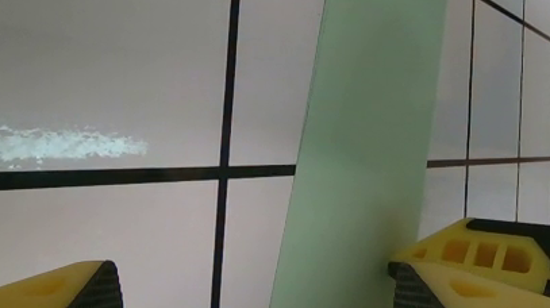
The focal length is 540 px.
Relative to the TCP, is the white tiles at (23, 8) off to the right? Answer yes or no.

no

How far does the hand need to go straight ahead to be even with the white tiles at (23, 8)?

44 mm

